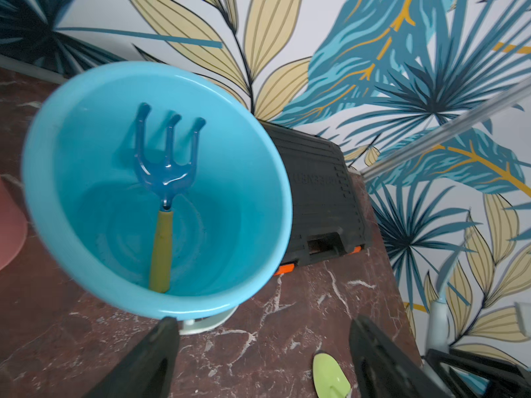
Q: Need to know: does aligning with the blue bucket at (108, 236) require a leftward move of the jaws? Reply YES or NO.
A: YES
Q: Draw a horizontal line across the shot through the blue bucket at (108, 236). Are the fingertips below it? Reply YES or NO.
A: YES
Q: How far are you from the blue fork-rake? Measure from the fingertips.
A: 0.214 meters
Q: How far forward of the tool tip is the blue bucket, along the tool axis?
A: 0.172 meters
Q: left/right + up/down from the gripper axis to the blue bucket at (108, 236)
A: left: 0.200 meters and down: 0.083 meters
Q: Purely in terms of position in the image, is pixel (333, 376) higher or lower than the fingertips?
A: lower
